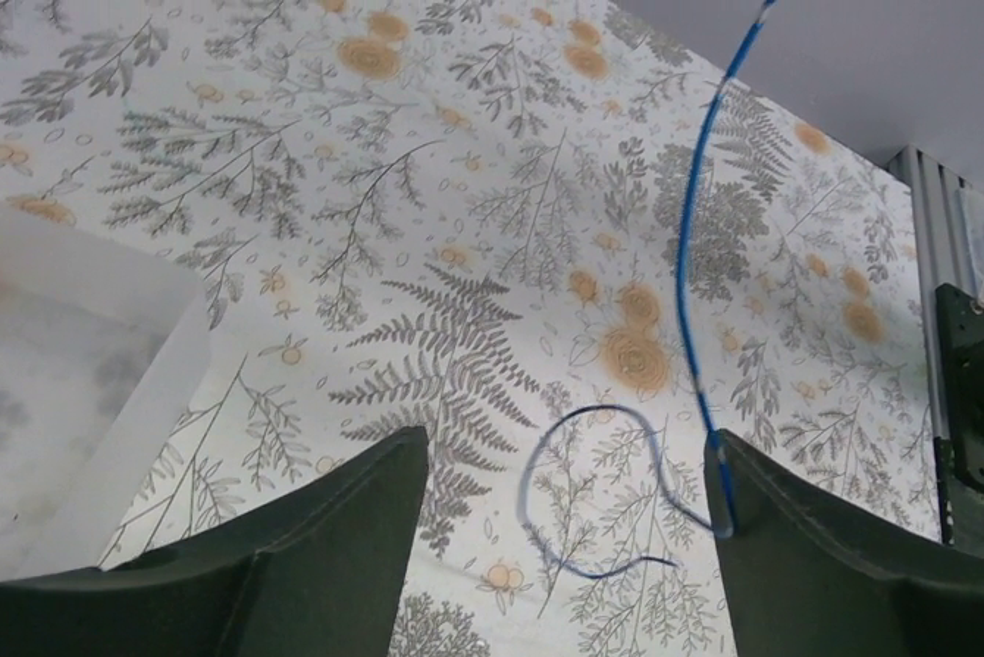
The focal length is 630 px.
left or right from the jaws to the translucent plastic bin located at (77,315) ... left
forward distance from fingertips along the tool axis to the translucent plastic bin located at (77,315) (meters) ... 0.102
